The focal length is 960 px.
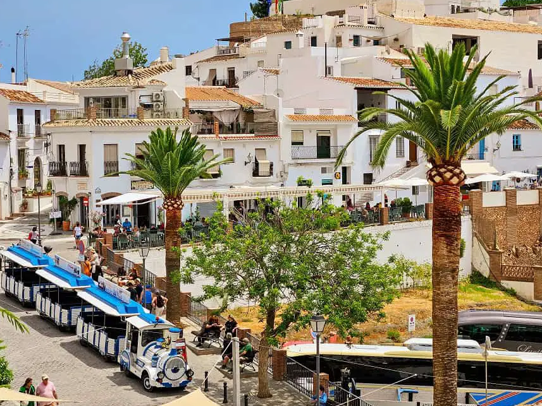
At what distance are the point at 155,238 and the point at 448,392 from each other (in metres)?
20.6

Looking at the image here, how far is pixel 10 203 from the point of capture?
5446 cm

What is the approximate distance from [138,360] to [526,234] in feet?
113

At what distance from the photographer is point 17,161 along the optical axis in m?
57.3

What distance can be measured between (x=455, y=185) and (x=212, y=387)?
9.08 m

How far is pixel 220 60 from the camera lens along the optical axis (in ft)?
251

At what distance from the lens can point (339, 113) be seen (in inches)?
2196

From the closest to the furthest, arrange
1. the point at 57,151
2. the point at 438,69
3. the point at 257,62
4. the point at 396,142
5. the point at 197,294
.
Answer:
the point at 438,69 → the point at 197,294 → the point at 57,151 → the point at 396,142 → the point at 257,62

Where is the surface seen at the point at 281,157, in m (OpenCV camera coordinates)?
(0.55, -2.50, 52.61)

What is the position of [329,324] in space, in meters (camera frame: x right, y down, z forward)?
(1.60, 3.30, 25.99)

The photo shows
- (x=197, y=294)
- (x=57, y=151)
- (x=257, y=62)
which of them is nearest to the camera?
(x=197, y=294)

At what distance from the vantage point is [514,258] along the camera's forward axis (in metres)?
53.1

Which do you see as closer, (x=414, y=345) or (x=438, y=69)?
(x=438, y=69)

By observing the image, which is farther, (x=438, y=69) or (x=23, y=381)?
(x=23, y=381)

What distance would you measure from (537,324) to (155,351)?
48.0 feet

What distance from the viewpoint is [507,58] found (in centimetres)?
7508

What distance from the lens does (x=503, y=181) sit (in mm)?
58696

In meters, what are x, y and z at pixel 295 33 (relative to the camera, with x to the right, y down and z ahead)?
(1.79, -12.64, 71.64)

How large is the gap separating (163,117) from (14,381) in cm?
2536

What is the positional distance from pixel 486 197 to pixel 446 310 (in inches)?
1299

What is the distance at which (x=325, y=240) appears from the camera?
1064 inches

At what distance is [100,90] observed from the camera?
47.7 meters

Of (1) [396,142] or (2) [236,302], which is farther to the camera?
(1) [396,142]
